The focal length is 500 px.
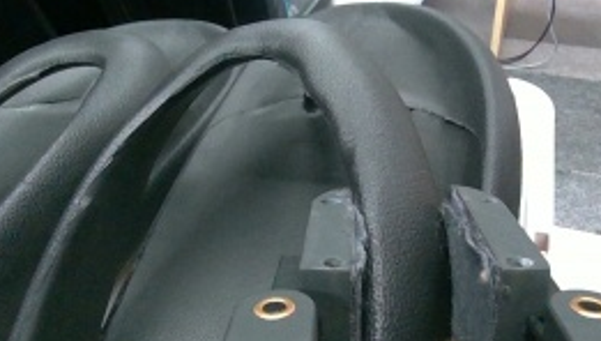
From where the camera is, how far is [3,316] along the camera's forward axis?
130 mm

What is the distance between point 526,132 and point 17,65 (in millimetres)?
190

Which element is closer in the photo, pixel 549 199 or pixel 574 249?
pixel 549 199

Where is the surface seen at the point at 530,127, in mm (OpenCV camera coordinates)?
(96, -18, 200)

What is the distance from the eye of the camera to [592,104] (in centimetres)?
134.7

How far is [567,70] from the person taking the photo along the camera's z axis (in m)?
1.463

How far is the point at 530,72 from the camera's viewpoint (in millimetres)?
1485

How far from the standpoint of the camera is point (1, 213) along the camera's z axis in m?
0.145

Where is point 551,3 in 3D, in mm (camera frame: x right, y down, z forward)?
(879, -587, 1691)

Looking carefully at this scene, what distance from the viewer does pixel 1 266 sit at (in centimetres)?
14.1

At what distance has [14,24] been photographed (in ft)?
4.069

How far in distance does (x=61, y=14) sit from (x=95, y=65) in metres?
1.295

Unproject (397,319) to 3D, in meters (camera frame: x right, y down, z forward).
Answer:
(0.017, 0.025, 0.083)

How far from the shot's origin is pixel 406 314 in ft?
0.275

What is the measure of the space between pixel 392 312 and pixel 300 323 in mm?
24

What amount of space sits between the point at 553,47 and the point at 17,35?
149.2cm

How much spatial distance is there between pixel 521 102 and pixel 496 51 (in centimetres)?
140.1

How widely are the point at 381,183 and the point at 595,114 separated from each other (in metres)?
1.481

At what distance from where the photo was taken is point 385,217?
0.091 m
